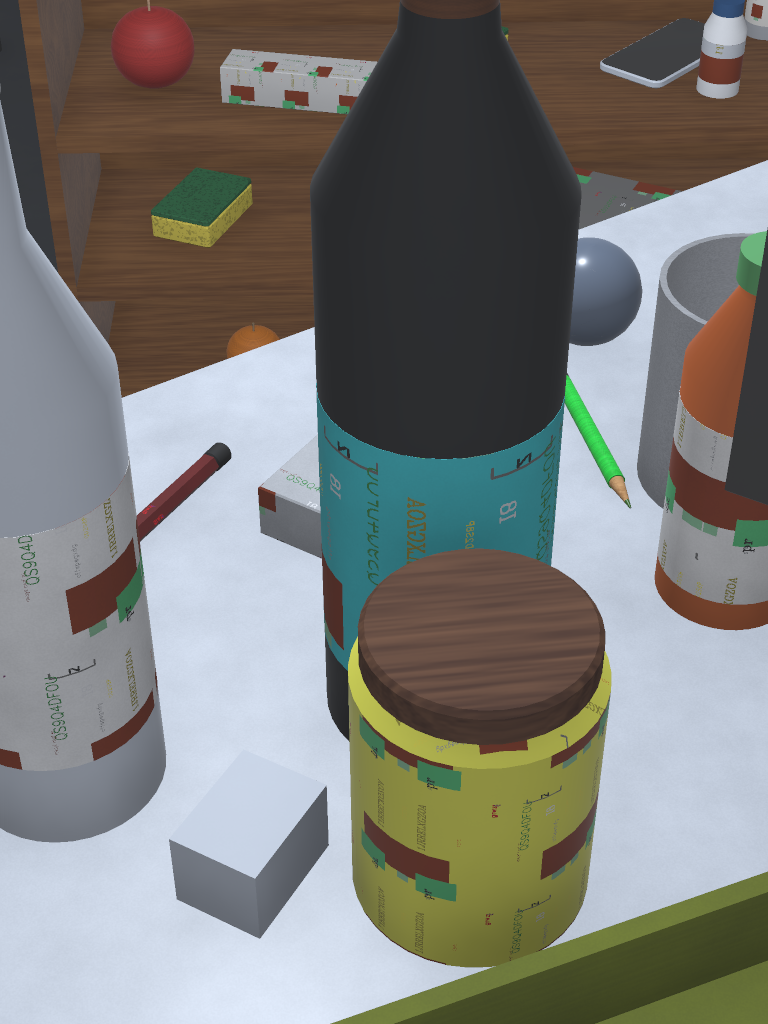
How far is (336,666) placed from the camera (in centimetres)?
64.3

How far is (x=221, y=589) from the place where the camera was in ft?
2.397

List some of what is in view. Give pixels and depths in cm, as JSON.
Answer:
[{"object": "ball", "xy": [603, 292], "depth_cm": 84.2}, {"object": "pen", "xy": [595, 442], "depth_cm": 80.1}]

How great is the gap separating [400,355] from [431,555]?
0.071 metres

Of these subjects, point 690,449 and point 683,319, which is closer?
point 690,449

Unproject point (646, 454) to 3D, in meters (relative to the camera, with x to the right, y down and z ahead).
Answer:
(0.123, -0.027, 0.774)

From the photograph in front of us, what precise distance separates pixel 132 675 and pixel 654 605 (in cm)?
24.6

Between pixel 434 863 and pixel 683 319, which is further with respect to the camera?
pixel 683 319

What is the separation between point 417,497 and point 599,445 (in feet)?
0.843

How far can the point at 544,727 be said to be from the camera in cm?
50.5

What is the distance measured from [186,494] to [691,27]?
1.218m

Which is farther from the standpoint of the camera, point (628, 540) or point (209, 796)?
point (628, 540)

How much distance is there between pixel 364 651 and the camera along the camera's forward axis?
0.519m

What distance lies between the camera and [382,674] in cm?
51.0

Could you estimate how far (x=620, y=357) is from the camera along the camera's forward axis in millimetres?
872

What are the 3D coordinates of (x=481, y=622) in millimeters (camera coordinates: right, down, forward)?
(31, 35, 527)

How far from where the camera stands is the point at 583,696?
51.1 cm

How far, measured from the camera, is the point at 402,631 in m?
0.524
